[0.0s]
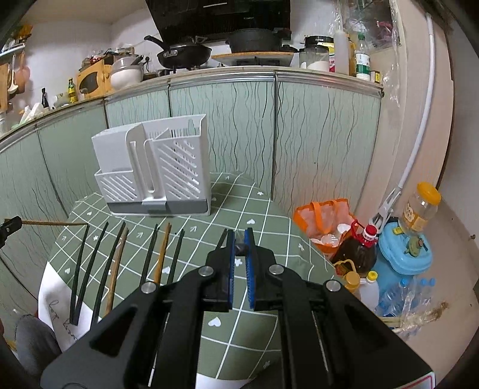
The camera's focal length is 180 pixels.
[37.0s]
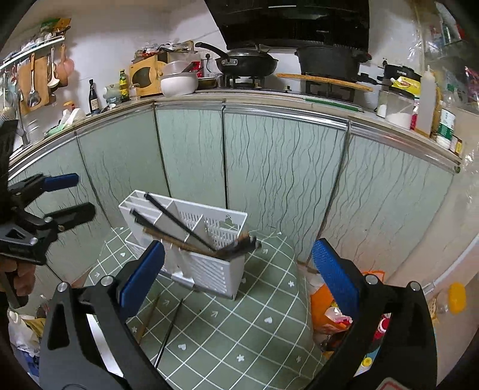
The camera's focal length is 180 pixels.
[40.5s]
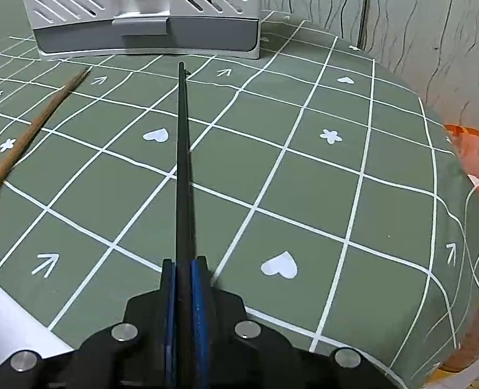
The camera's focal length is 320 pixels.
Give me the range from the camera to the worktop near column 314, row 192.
7 inches, roughly.
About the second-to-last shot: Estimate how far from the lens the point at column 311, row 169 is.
Depth: 23 inches.
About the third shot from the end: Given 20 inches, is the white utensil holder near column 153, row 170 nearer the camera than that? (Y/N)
Y
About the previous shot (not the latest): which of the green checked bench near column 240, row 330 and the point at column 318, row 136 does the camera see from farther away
The point at column 318, row 136, it's more distant.
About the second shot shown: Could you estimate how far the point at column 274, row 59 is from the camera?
It's 28 inches away.
